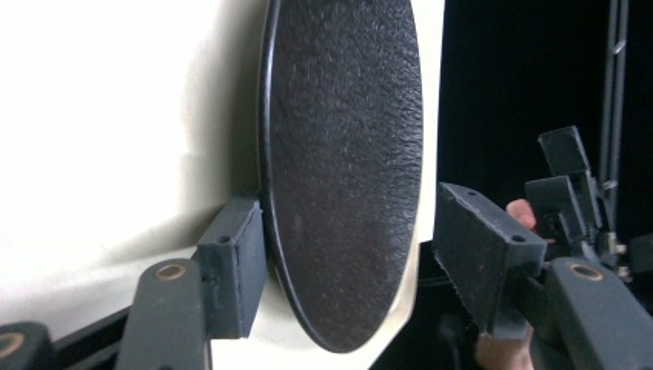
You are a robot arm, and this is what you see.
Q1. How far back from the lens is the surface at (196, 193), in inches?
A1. around 4 in

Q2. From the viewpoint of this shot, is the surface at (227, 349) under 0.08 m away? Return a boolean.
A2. false

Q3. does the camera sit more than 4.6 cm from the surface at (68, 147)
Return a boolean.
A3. true

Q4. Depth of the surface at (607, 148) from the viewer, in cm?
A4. around 95 cm

